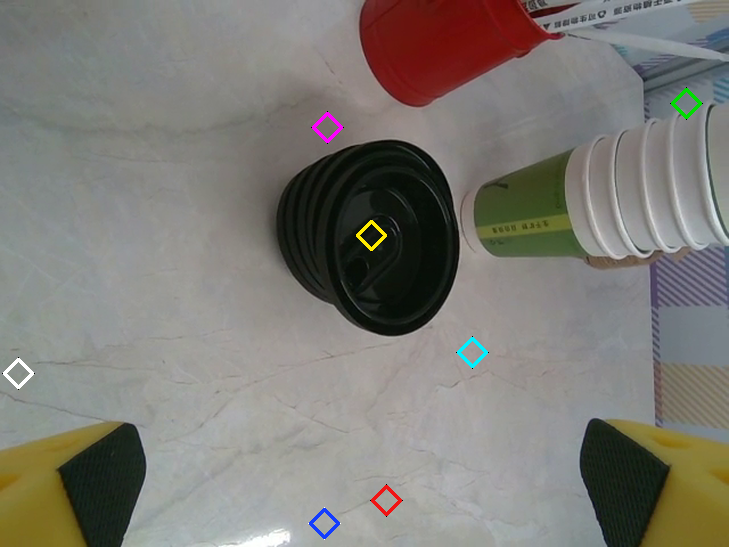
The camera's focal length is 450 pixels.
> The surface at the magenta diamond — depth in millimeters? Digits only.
298
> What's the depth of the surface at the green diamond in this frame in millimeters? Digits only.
720
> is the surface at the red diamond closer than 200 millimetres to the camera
No
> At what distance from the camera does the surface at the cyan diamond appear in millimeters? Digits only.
376
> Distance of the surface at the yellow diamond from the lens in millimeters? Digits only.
234
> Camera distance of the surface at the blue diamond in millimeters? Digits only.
272
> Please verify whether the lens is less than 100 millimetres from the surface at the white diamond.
No
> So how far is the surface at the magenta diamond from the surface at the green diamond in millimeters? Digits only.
719
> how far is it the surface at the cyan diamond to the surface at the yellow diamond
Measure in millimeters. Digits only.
189
